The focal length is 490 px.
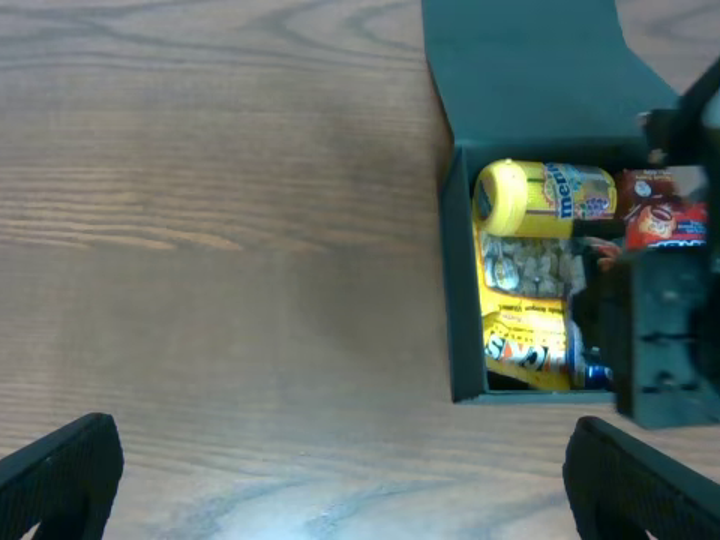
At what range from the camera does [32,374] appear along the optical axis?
377 millimetres

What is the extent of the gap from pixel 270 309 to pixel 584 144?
271mm

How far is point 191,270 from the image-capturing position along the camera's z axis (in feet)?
1.340

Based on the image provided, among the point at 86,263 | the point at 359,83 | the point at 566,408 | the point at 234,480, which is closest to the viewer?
the point at 234,480

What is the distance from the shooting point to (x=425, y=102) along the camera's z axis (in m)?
0.467

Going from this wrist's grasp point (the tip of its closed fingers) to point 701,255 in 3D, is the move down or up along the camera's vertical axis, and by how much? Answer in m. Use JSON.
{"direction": "up", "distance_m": 0.039}

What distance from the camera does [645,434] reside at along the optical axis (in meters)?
0.376

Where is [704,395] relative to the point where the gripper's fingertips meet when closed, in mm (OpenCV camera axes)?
(127, 11, 82)

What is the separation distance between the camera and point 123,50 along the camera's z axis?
482 millimetres

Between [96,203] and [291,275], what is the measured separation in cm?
19.1

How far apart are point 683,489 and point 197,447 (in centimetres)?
35.6

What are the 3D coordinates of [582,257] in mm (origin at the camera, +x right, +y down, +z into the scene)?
(173, -10, 387)

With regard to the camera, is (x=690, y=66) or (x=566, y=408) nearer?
(x=566, y=408)

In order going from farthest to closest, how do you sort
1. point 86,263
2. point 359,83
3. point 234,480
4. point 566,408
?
point 359,83 > point 86,263 > point 566,408 > point 234,480

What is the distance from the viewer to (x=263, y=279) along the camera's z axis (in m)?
0.407

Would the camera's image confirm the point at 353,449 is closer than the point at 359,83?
Yes

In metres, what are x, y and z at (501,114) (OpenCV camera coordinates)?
(0.111, -0.122, 0.387)

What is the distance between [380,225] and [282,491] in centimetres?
22.6

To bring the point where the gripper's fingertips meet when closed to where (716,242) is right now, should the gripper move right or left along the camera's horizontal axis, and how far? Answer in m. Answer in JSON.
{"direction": "right", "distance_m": 0.133}

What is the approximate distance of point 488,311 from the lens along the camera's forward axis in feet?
1.220

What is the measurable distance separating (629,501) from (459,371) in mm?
290

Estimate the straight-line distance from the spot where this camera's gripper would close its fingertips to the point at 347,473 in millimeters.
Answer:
291

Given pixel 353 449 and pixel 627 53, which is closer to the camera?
pixel 353 449

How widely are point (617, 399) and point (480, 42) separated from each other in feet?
1.351

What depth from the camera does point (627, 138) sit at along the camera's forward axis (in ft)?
1.198

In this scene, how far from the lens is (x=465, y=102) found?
15.83 inches

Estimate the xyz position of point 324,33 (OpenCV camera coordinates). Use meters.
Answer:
(-0.036, -0.240, 0.492)
